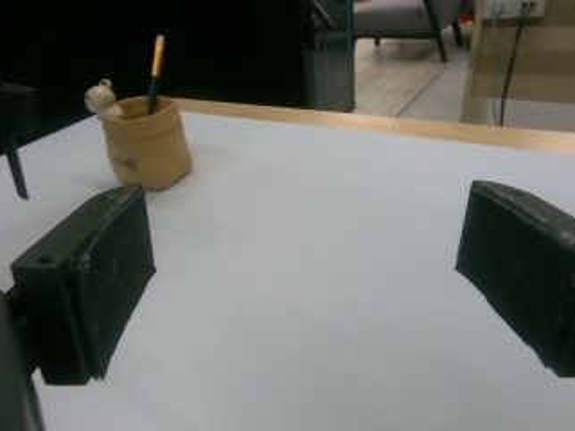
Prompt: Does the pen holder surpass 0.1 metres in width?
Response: No.

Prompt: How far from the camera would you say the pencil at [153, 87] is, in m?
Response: The camera is separated from the pencil at [153, 87] by 0.399 metres.

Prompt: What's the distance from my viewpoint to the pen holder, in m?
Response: Along the camera's viewing axis, the pen holder is 0.370 metres out.

